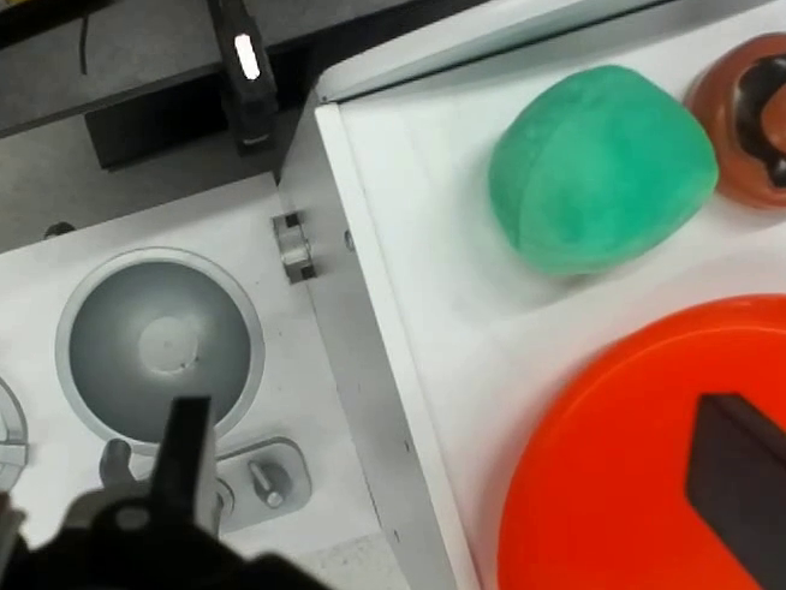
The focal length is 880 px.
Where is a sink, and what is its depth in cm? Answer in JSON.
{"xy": [160, 346], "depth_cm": 73.1}
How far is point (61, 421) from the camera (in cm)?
70.4
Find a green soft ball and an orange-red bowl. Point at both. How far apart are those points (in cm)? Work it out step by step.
Green soft ball: at (599, 172), depth: about 25.9 cm
Orange-red bowl: at (645, 465), depth: about 32.0 cm
Gap in the image plane: about 10.3 cm
Depth gap = 32.0 - 25.9 = 6.1 cm
Distance = sqrt(gap in the image plane^2 + depth gap^2) = sqrt(10.3^2 + 6.1^2) = 12.0 cm
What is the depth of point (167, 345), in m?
0.73
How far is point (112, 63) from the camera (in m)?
0.41
